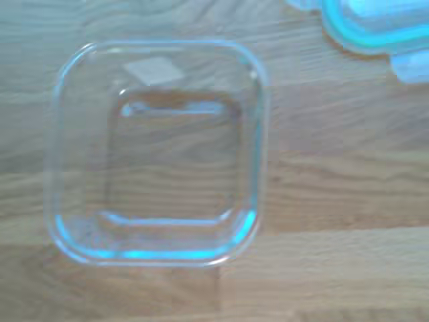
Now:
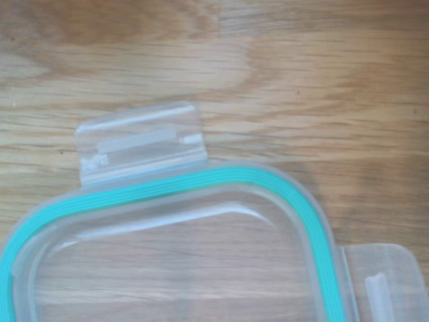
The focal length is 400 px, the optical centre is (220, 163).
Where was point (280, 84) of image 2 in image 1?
out of view
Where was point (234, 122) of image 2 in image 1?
out of view
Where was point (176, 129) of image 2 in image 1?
out of view
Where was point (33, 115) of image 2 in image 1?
out of view
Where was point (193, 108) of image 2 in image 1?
out of view
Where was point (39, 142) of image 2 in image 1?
out of view
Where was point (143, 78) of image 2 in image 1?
out of view
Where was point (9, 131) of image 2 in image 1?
out of view
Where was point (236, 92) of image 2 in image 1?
out of view
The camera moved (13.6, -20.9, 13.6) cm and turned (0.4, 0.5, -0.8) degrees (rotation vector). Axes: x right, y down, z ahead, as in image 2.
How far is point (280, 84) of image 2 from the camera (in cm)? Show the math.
Match in image 1: out of view, so can't triangulate
Depth ≈ 16.1 cm
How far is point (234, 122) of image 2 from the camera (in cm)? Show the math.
Match in image 1: out of view, so can't triangulate
Depth ≈ 16.1 cm
